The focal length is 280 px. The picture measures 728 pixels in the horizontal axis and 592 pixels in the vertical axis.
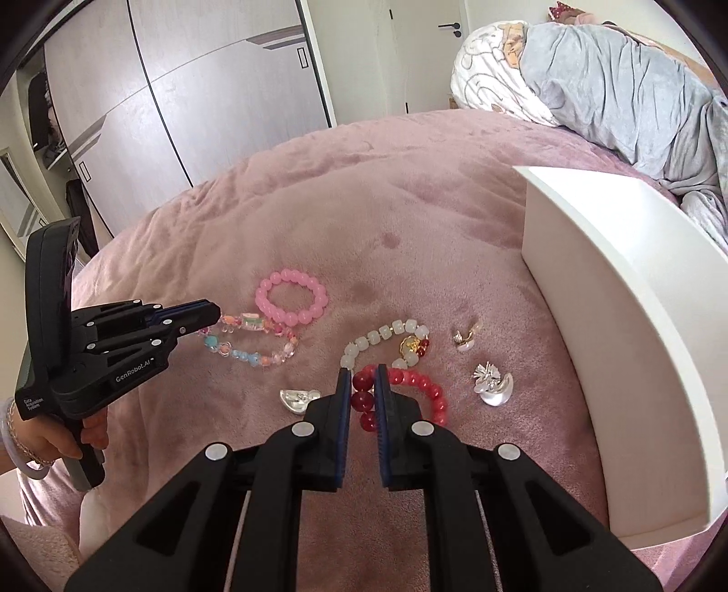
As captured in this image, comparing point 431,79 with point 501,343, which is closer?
point 501,343

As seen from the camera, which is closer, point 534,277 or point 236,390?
point 236,390

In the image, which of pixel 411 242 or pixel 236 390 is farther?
pixel 411 242

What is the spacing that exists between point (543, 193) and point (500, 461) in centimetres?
18.9

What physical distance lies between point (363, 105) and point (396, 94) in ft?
1.119

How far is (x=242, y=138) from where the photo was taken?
4.288 feet

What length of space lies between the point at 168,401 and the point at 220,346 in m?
0.075

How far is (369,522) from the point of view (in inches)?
4.91

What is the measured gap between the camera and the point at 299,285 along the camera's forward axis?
0.268 meters

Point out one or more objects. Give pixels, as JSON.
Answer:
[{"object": "multicolored bracelet", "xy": [255, 346]}, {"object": "white tray", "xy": [637, 292]}, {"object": "red bracelet", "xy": [423, 387]}]

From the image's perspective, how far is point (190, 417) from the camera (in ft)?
0.602

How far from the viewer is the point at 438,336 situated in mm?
207

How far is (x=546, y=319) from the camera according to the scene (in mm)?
196

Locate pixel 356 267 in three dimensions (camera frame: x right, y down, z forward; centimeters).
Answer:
(-0.7, -3.4, 27.0)

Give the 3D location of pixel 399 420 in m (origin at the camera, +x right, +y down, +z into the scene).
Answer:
(0.011, 0.037, 0.082)

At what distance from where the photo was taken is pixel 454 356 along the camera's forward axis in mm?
194

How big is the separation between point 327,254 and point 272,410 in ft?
0.551

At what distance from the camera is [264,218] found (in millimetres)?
355
